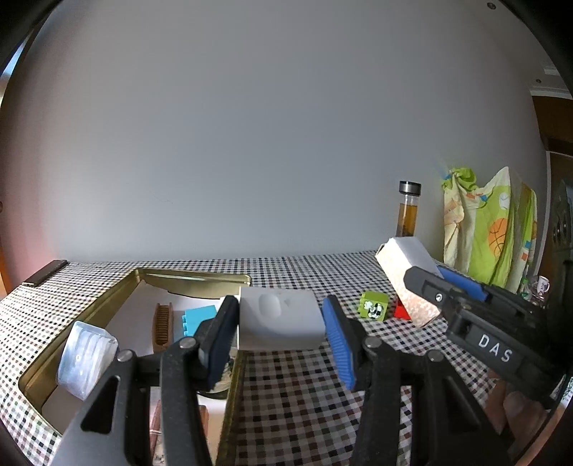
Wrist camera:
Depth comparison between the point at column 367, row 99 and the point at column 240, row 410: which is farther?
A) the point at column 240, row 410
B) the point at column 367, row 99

B) the point at column 367, row 99

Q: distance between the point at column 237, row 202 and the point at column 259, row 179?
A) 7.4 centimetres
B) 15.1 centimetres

A) 7.4 centimetres

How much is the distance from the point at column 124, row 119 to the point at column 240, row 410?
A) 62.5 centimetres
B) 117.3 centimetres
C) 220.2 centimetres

A) 62.5 centimetres

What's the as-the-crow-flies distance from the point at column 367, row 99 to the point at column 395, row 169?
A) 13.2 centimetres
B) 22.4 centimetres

B) 22.4 centimetres

